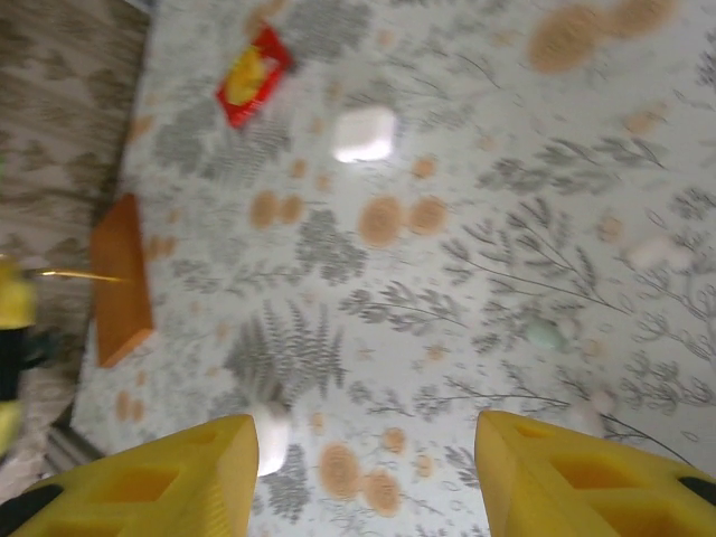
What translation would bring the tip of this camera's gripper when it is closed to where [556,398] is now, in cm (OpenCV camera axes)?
(11.0, 3.9, 15.5)

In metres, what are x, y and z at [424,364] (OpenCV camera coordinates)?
(0.044, 0.066, 0.302)

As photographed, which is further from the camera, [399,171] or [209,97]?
[209,97]

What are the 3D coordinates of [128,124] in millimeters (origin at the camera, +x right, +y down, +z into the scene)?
(-400, -246, 743)

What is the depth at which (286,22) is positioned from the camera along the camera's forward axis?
464 millimetres

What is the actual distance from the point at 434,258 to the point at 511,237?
5.6 centimetres

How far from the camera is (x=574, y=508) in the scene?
56 mm

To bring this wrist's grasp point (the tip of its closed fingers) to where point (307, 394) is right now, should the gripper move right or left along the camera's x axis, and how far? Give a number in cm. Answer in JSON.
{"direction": "left", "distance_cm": 4.6}

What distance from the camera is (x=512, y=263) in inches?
10.86

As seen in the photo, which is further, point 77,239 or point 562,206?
point 77,239

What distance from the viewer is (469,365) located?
11.14 inches

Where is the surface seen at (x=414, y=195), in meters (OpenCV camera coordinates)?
(0.040, -0.055, 0.330)

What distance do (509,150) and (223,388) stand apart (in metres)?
0.340

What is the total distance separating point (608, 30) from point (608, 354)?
0.634 feet

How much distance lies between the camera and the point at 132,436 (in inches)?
20.68

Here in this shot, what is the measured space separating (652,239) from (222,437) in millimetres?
241

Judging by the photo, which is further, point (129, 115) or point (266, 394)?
point (129, 115)

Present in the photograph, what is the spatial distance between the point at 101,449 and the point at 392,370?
471 mm

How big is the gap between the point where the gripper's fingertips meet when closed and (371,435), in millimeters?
242

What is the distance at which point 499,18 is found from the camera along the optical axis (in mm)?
308

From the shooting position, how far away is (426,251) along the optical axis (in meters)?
0.315

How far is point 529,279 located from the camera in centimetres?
26.8

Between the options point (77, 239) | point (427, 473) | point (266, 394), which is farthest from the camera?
point (77, 239)

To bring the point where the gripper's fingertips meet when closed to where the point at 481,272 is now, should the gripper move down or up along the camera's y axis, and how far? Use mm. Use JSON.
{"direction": "up", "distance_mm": 33}

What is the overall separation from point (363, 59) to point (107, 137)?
1.770 ft

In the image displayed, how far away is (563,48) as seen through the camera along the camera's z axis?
27.7 centimetres

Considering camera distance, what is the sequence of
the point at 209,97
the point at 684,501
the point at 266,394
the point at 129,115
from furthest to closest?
the point at 129,115 > the point at 209,97 > the point at 266,394 > the point at 684,501
